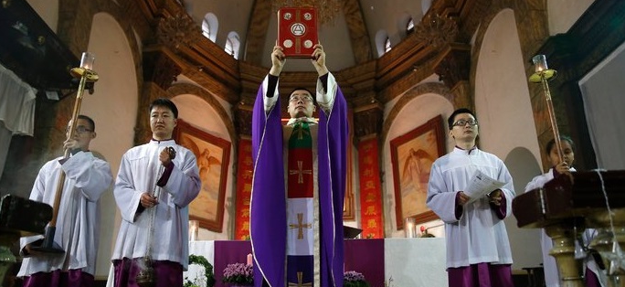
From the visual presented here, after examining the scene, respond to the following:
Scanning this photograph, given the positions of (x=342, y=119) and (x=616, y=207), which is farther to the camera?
(x=342, y=119)

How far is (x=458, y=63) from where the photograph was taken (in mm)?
9951

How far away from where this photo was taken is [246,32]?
45.0 feet

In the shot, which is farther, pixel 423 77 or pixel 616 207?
pixel 423 77

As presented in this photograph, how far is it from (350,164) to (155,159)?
8.89m

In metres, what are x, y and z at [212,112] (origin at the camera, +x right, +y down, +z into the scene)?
(-2.39, -0.73, 12.01)

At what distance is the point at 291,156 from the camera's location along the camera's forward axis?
429cm

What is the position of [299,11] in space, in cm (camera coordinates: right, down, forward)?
(-12, -117, 446)

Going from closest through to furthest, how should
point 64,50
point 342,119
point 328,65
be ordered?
1. point 342,119
2. point 64,50
3. point 328,65

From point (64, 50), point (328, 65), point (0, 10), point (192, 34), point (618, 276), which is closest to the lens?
point (618, 276)

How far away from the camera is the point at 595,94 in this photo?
6.25 meters

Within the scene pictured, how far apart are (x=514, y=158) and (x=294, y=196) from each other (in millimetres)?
5675

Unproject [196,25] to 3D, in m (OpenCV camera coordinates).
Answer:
(-2.58, -2.64, 11.20)

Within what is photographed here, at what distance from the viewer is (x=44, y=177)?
4.49 m

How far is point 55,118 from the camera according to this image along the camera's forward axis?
260 inches

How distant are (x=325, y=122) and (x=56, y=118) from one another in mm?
4250

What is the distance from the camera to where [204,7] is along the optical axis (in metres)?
12.3

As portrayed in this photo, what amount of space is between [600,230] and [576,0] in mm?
5631

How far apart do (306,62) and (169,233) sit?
34.8ft

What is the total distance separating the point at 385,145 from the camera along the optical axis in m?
12.4

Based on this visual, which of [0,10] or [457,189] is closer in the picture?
[457,189]

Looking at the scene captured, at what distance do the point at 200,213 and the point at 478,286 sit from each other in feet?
25.1

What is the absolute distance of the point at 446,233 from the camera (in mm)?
4231
